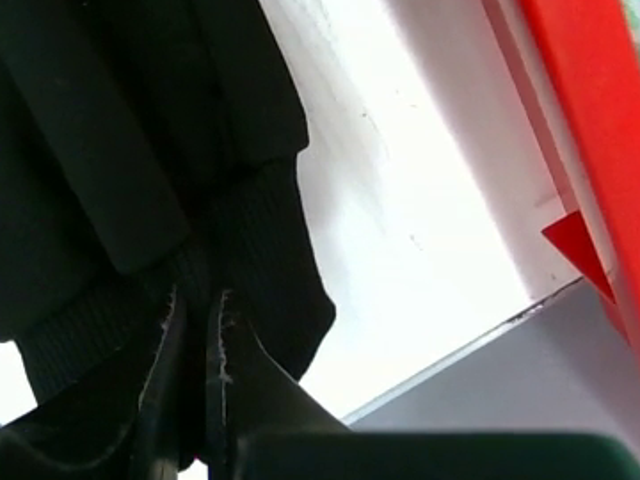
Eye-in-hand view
is the point at (230,393) closer than 2 inches to the camera Nope.
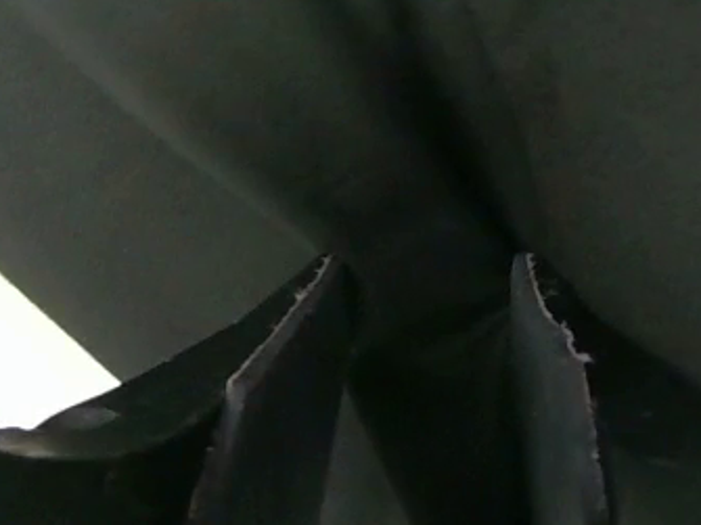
is the point at (354,157) closer than 10 inches to the camera Yep.
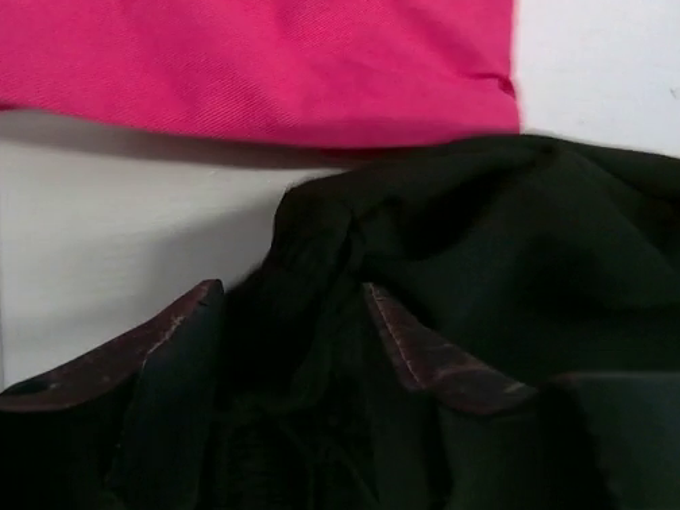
is the point at (323,483) closer than 6 inches to the camera Nope.
